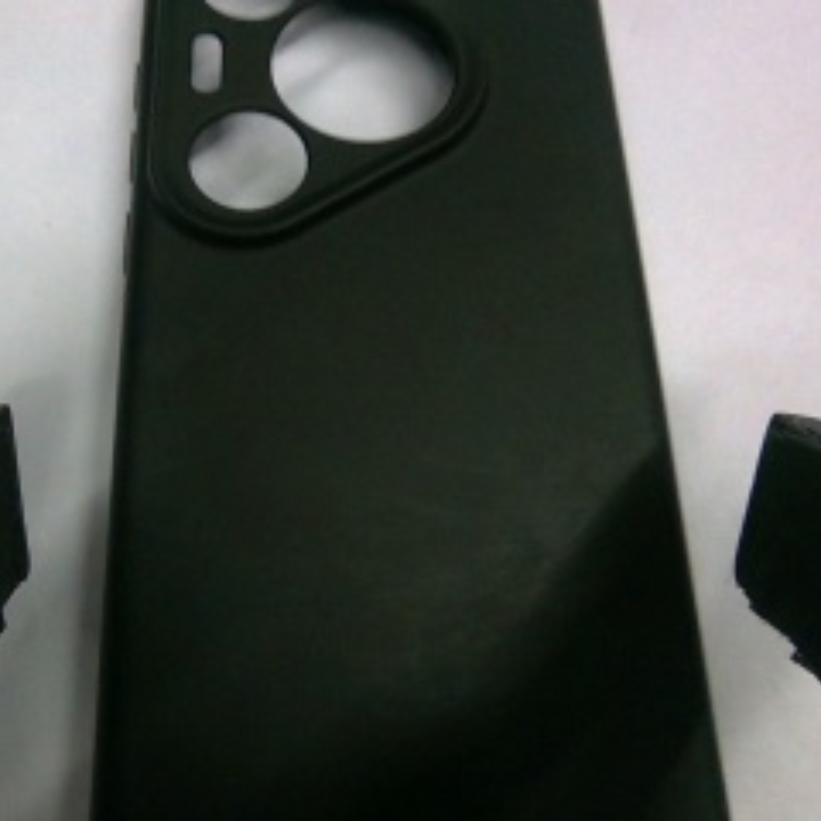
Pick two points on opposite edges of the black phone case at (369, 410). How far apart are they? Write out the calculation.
Physical size ~ 7.4 cm
Edge pixels: (121, 410), (661, 410)
Apparent size = 661 - 121 = 540 px
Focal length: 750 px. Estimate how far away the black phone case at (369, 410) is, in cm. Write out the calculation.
Distance from the camera = focal length * physical size / apparent size = 750 * 7.4 / 540 = 10.3 cm
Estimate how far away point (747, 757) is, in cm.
9.8
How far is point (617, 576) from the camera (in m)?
0.095
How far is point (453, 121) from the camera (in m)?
0.115
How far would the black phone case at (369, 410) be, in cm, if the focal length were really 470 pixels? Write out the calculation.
Distance from the camera = focal length * physical size / apparent size = 470 * 7.4 / 540 = 6.4 cm
